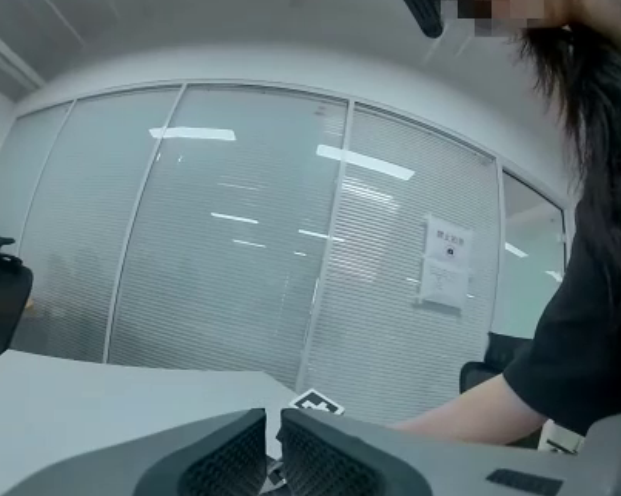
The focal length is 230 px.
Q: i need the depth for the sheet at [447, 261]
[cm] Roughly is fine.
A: About 127 cm
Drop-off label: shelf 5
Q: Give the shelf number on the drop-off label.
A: The drop-off label says shelf 5.
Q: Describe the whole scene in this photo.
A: A gripper with two dark, textured fingertips reaches over a pale table in an office-like room. A person with long dark hair and a dark short-sleeved top is at the right, with one arm stretched toward the table. Behind them is a wall of framed glass panels with blinds and some posted papers.
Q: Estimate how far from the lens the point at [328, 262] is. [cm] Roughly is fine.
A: About 117 cm
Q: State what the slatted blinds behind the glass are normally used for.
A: Blocking light and giving privacy
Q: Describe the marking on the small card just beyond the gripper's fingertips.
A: A black-and-white square pattern
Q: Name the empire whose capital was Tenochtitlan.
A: The Aztec Empire
